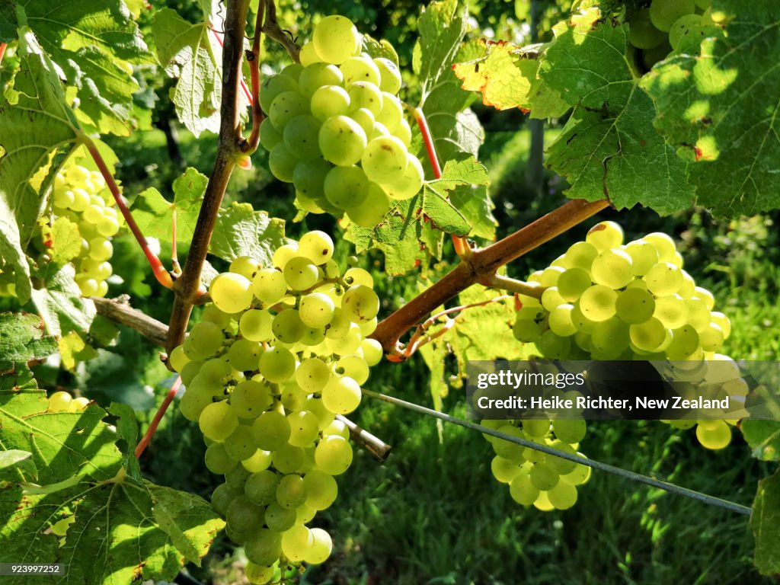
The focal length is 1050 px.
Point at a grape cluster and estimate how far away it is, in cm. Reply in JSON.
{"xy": [631, 315], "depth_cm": 36.1}
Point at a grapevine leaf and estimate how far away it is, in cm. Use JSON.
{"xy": [610, 123], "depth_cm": 32.1}
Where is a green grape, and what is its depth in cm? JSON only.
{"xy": [336, 39], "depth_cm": 30.5}
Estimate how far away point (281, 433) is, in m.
0.34
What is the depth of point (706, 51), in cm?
27.6
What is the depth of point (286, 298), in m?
0.35
